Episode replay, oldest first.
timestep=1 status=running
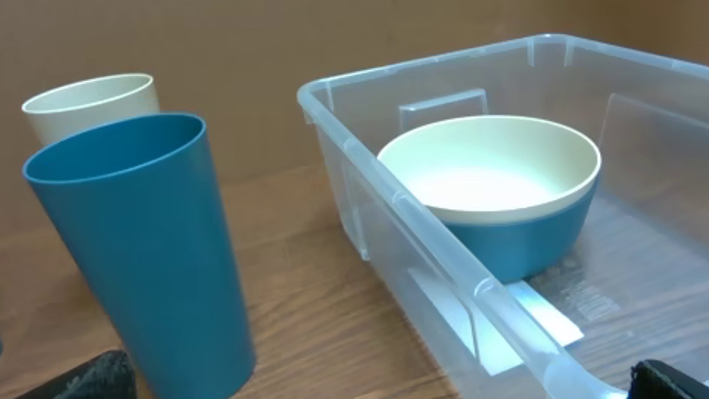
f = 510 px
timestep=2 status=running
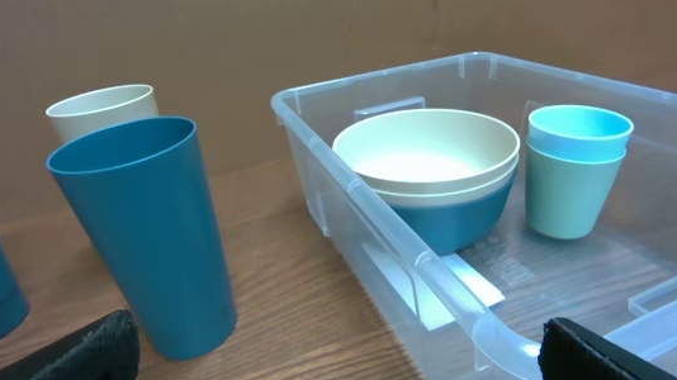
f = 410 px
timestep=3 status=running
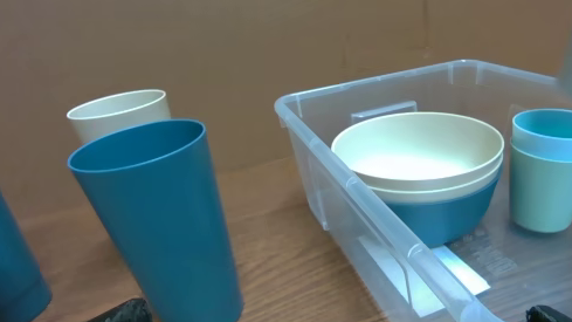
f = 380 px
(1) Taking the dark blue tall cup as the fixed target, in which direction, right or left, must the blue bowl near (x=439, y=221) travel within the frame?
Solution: left
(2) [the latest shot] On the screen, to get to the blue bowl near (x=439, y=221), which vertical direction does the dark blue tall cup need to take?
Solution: down
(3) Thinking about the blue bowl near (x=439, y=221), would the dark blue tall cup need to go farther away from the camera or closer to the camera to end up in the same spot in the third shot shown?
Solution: farther
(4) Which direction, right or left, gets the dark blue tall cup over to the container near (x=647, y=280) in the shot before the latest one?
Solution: right
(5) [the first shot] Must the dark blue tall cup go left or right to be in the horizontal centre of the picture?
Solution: right
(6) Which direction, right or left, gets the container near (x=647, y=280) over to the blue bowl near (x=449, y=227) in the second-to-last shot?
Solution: left
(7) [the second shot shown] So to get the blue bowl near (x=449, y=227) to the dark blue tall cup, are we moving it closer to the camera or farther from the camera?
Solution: closer
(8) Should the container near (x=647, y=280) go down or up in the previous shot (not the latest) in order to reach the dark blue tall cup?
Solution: up
